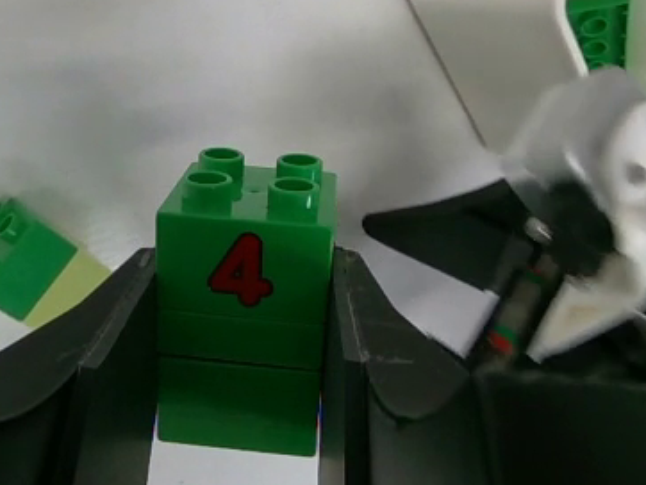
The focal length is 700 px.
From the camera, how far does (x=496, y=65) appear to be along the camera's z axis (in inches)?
12.55

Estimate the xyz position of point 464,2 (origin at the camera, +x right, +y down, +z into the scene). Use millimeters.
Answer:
(60, -102, 298)

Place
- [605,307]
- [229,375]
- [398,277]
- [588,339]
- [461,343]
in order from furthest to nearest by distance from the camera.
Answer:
[461,343] > [398,277] > [588,339] > [605,307] > [229,375]

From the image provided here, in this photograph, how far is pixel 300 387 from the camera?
13.5 cm

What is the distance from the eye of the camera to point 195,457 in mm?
337

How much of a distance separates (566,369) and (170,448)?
0.587 feet

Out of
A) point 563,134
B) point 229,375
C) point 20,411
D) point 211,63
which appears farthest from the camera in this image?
point 211,63

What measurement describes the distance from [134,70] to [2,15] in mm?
52

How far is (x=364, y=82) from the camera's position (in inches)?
13.16

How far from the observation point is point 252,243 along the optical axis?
0.124 m

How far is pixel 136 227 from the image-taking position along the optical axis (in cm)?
28.1

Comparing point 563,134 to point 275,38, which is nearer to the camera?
point 563,134

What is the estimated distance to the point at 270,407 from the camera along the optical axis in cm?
13.6

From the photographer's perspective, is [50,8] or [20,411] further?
[50,8]

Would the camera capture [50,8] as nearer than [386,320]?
No

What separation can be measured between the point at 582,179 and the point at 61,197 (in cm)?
18.0

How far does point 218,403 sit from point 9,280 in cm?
12.1

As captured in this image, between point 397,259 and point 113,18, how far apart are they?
0.660 feet

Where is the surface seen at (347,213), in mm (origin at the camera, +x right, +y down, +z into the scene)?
(11, -15, 352)

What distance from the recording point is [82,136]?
0.254m

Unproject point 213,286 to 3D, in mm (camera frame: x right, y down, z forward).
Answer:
(-20, 8, 128)

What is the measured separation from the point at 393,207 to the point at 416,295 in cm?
6.0

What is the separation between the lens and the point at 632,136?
0.188 meters
